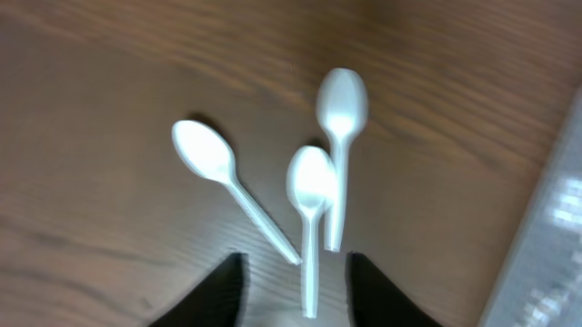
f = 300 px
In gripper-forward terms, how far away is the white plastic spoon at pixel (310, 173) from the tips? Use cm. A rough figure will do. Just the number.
17
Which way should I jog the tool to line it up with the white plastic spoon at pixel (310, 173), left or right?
right
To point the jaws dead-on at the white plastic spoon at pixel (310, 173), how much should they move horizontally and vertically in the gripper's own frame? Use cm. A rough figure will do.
right by 2, down by 5
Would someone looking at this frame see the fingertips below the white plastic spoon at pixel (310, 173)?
yes
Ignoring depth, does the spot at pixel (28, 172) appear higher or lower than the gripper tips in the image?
higher
